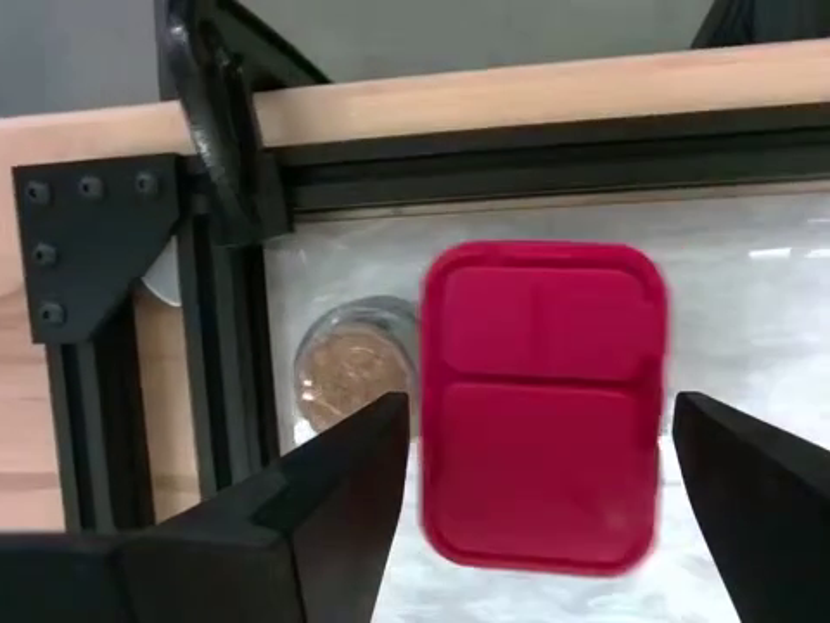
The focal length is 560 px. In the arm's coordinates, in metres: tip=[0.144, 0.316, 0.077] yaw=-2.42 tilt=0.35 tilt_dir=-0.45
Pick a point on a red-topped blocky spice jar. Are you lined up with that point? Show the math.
Red-topped blocky spice jar: at (543, 407)
Going straight down, the gripper lands at: (543, 414)
Error right in the picture ≈ 0.000 m
Error up in the picture ≈ 0.001 m
Picture right, in the arm's axes = (cos(yaw), sin(yaw)) = (cos(-2.42), sin(-2.42)) = (-0.751, -0.661)
Picture up, in the arm's axes = (-sin(yaw), cos(yaw)) = (0.661, -0.751)
Move = error right * picture right + error up * picture up = 0.000 * (-0.751, -0.661) + 0.001 * (0.661, -0.751) = (0.001, -0.001) m
New position = tip + move = (0.144, 0.316) + (0.001, -0.001) = (0.145, 0.315) m
Length of the move = sqrt(0.001^2 + (-0.001)^2) = 0.001 m
Lined up (within 0.02 m)? 0.001 < 0.02, so yes
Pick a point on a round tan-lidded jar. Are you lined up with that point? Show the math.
Round tan-lidded jar: at (355, 362)
Going straight down, the gripper lands at: (543, 414)
Error right in the picture ≈ -0.047 m
Error up in the picture ≈ 0.007 m
Picture right, in the arm's axes = (cos(yaw), sin(yaw)) = (cos(-2.42), sin(-2.42)) = (-0.751, -0.661)
Picture up, in the arm's axes = (-sin(yaw), cos(yaw)) = (0.661, -0.751)
Move = error right * picture right + error up * picture up = -0.047 * (-0.751, -0.661) + 0.007 * (0.661, -0.751) = (0.040, 0.026) m
New position = tip + move = (0.144, 0.316) + (0.040, 0.026) = (0.184, 0.342) m
Length of the move = sqrt(0.040^2 + 0.026^2) = 0.048 m
Lined up (within 0.02 m)? 0.048 >= 0.02, so no
